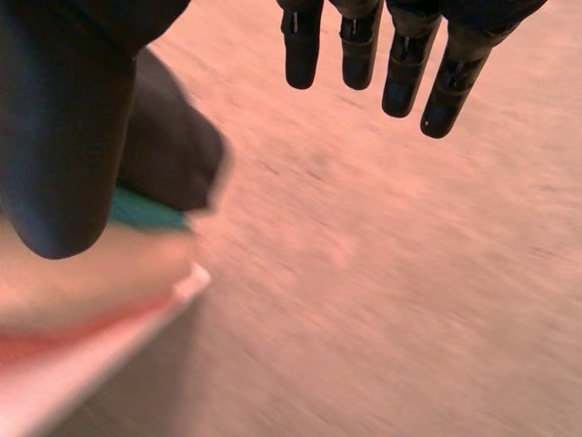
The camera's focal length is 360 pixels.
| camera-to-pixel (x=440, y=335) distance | 0.628 metres |
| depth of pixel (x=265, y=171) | 0.630 metres |
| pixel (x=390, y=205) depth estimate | 0.626 metres |
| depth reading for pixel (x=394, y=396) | 0.632 metres |
